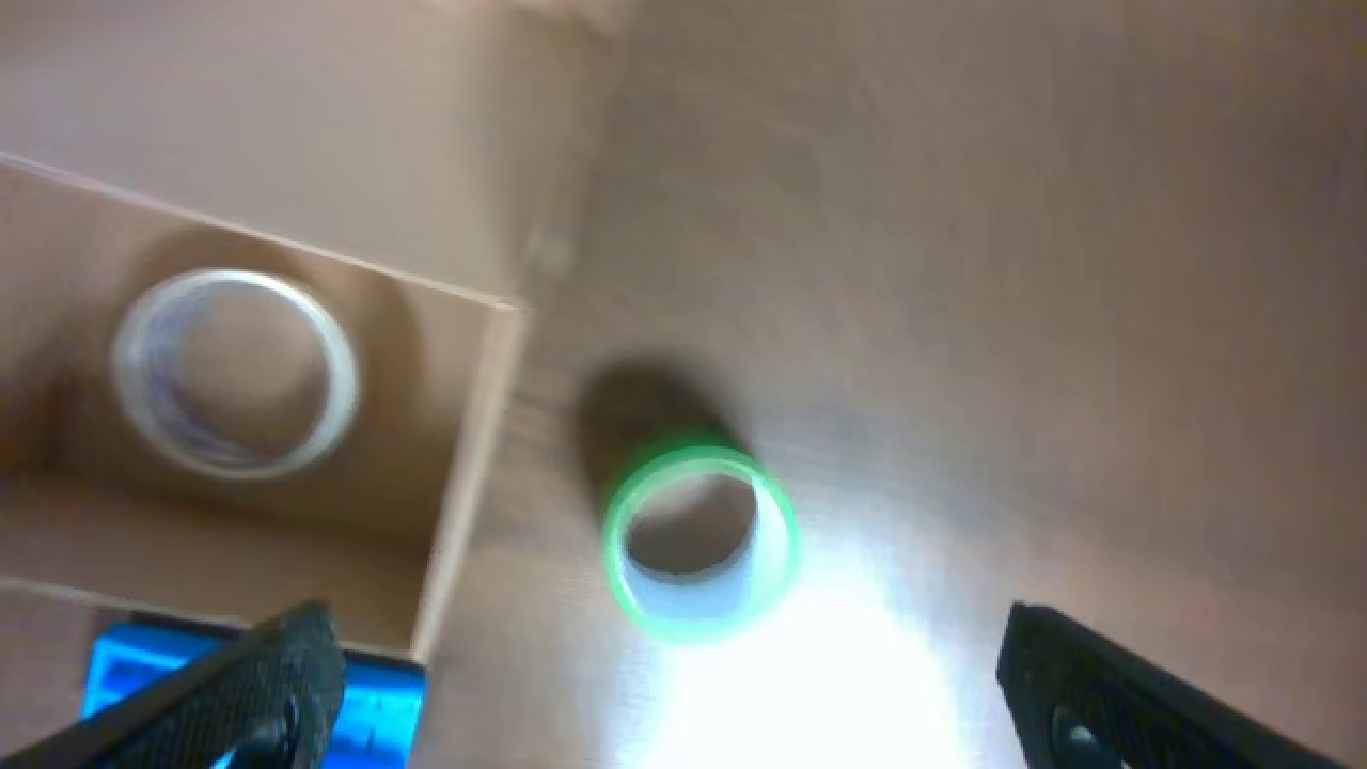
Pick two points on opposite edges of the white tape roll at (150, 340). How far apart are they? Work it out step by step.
Real span ≈ 10.5 cm
Edges: (114, 374), (357, 374)
Span in the image = 357 - 114 = 243 px
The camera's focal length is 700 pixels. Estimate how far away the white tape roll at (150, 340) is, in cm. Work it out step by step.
Depth = focal length * real span / span in the image = 700 * 10.5 / 243 = 30.2 cm
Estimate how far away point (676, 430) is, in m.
0.354
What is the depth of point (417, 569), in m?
0.328
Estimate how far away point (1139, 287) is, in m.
0.382
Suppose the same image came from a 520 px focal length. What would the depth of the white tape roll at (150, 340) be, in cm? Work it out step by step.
Depth = focal length * real span / span in the image = 520 * 10.5 / 243 = 22.5 cm
